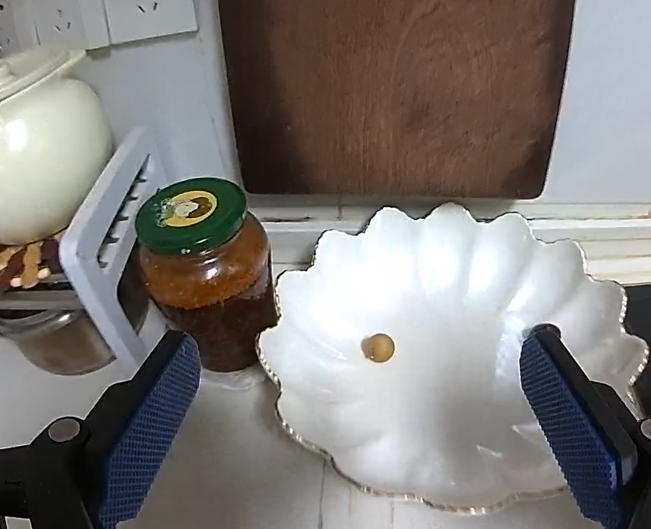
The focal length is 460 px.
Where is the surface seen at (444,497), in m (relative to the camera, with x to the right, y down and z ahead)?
(0.067, 0.141, 0.245)

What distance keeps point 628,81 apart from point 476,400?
1.006 ft

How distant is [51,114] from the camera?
11.10 inches

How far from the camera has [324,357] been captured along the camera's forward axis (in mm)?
369

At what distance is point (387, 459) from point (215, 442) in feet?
0.438

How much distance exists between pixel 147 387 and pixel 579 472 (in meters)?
0.090

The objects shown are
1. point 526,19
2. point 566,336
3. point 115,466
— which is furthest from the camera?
point 566,336

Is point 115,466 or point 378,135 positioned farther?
point 378,135

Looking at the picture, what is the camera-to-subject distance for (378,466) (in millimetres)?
288

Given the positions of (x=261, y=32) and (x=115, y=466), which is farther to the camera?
(x=261, y=32)

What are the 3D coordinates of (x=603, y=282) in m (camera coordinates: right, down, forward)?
(0.228, 0.020, 0.334)

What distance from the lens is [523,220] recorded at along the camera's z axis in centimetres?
39.7

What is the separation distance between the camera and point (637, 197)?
0.404 meters

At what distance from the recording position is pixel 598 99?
0.340 m

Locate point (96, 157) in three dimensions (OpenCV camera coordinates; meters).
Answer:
(-0.183, -0.080, 0.330)

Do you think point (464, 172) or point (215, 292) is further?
point (464, 172)

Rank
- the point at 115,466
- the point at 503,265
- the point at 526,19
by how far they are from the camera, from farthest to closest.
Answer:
the point at 503,265 → the point at 526,19 → the point at 115,466

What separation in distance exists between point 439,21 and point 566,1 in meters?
0.099

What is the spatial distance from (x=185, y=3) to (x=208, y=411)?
0.331m

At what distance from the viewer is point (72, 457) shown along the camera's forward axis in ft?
0.230

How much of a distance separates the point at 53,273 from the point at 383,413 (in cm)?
26.7

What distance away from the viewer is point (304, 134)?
364 mm

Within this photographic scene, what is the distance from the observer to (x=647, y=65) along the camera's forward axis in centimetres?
30.9
